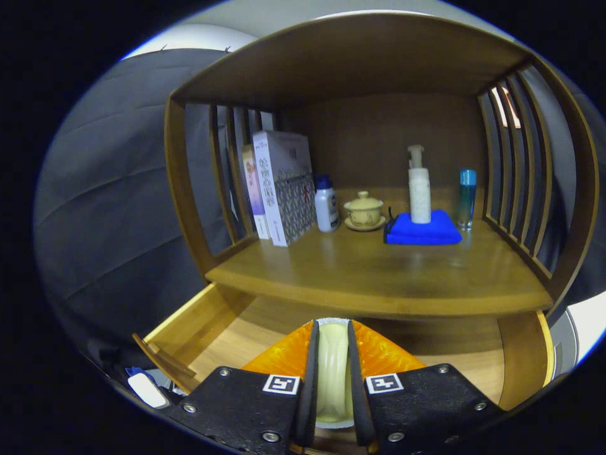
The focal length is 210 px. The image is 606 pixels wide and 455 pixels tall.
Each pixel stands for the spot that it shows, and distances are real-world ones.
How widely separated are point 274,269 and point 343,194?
311 millimetres

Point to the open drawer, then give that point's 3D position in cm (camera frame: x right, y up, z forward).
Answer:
(193,325), at (-19.4, -18.5, 27.9)

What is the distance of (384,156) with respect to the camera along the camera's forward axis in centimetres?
44.5

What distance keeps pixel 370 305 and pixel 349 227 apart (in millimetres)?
250

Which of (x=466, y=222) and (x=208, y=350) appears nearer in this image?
(x=208, y=350)

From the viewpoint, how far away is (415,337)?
0.23 m

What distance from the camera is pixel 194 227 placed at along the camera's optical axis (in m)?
0.32

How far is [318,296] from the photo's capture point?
0.24m

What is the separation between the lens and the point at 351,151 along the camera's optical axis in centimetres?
47.8

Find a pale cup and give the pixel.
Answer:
(333, 373)

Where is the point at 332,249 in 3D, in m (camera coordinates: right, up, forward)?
(0.051, -0.045, 0.360)

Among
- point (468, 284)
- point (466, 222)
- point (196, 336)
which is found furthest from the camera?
point (466, 222)

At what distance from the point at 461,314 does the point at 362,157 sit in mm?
444

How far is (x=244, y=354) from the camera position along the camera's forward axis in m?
0.27

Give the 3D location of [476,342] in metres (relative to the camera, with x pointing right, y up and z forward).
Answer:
(0.249, -0.196, 0.173)

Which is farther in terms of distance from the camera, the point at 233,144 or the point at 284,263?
the point at 233,144

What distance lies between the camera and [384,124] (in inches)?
16.18

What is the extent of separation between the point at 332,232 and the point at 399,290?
0.24m

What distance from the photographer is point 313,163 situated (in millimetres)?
536
